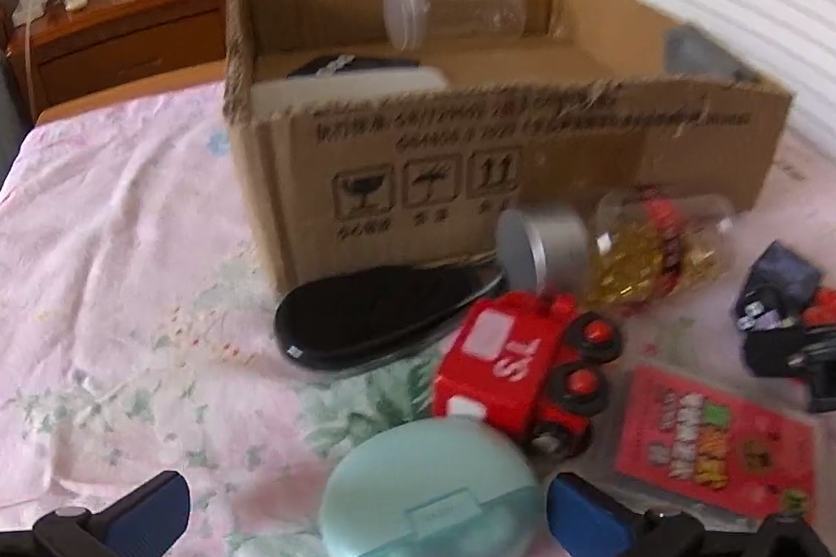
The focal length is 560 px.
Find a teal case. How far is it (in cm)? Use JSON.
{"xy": [431, 509], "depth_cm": 13.4}
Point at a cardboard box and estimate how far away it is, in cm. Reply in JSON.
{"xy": [567, 112], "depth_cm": 17.4}
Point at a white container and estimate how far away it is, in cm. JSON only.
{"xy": [422, 11], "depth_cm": 31.6}
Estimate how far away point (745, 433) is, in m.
0.153
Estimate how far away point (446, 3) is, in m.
0.321
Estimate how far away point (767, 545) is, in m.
0.071
